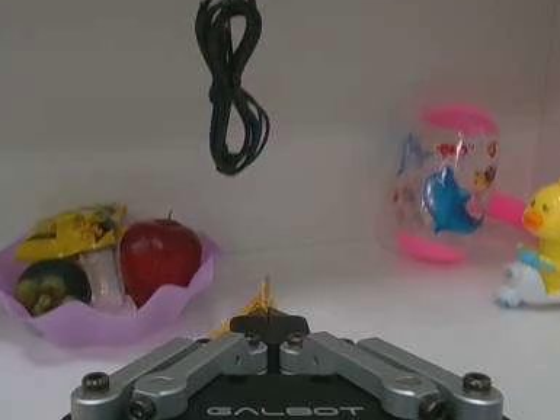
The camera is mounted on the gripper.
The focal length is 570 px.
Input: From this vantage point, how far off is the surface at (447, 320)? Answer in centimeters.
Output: Maybe 53.5 centimeters.
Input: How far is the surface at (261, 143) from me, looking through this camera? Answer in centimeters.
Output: It's about 44.0 centimeters away.
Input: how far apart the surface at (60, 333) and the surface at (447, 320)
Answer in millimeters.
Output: Somewhere around 339 millimeters.
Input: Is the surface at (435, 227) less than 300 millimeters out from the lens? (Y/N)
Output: N
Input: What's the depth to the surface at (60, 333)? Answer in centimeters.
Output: Depth: 44.5 centimeters.
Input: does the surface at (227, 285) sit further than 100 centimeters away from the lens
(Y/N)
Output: N
